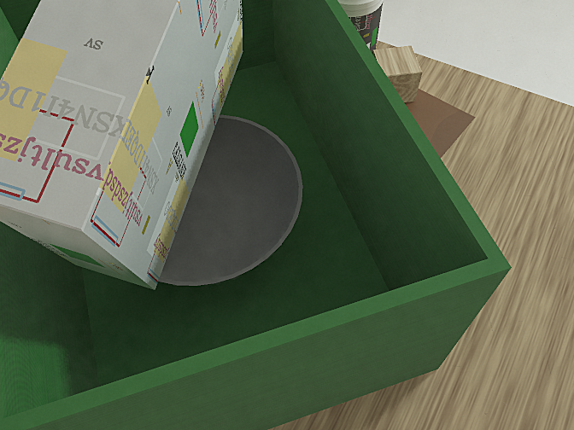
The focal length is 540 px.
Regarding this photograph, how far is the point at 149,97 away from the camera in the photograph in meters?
0.242

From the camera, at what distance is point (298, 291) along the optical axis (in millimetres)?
451

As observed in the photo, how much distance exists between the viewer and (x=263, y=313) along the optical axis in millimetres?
440

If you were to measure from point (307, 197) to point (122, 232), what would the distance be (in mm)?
261

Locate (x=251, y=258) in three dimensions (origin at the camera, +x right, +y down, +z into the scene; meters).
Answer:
(-0.027, 0.033, 0.412)

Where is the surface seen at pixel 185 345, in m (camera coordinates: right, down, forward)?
(-0.081, 0.105, 0.426)

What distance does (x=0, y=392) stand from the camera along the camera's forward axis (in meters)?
0.243

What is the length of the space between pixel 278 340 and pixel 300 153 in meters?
0.303

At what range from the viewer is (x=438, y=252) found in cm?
33.3

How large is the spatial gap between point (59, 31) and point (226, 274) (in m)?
0.216

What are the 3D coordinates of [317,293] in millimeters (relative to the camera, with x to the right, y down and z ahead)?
(25, 66, 449)

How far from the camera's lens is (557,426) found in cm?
39.3

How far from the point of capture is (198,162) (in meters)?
0.392

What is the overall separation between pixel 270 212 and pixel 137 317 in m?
0.140

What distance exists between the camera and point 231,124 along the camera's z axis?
1.484ft

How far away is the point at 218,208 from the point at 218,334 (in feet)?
0.339

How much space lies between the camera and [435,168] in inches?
12.15
